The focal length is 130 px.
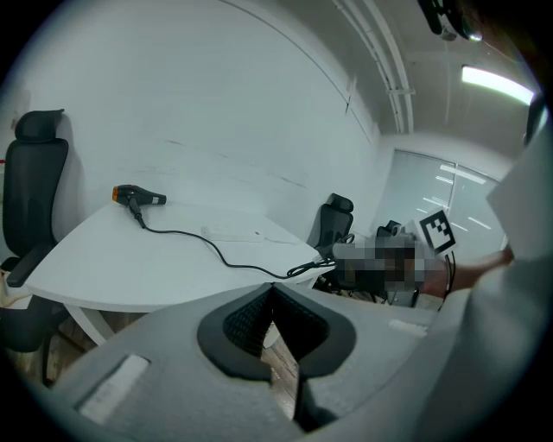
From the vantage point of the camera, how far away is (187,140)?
1.714 ft

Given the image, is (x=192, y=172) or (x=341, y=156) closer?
(x=192, y=172)

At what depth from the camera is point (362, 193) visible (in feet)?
6.619

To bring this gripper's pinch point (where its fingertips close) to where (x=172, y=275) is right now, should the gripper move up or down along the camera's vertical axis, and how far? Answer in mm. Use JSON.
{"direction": "down", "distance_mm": 67}

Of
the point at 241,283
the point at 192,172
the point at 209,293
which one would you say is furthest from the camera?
the point at 192,172

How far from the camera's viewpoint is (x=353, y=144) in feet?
4.517

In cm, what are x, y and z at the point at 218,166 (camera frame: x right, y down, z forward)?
(-32.1, -30.3, 66.6)

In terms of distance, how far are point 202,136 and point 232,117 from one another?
0.202 m

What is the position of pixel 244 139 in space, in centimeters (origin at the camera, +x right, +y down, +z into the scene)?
(-18.1, -48.0, 69.1)

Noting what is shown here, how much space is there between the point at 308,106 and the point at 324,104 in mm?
236

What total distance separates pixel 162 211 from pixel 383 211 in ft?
9.163

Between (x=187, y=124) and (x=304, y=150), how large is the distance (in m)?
0.838

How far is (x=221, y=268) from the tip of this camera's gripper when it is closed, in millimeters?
260

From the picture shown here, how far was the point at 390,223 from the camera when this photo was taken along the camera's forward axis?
1.673m

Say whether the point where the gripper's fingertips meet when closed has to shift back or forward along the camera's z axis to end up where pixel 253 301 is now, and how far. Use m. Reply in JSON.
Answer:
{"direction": "back", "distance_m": 0.031}

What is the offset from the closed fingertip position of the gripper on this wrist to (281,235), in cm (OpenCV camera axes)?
(2.3, 2.8, 58.3)

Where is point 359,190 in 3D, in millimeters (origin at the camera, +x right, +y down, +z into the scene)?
(1384, -490, 1898)

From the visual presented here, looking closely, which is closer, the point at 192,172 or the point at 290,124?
the point at 192,172

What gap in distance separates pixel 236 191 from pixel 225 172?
0.434 feet

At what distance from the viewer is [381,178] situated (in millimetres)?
1935

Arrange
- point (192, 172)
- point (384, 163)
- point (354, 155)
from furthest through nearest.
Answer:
point (384, 163)
point (354, 155)
point (192, 172)

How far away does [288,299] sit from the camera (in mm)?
82

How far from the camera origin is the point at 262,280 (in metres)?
0.325

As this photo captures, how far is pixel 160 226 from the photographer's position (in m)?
0.359

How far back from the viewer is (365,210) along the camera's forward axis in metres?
2.079

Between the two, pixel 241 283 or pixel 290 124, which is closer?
pixel 241 283

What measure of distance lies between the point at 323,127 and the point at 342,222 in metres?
1.061
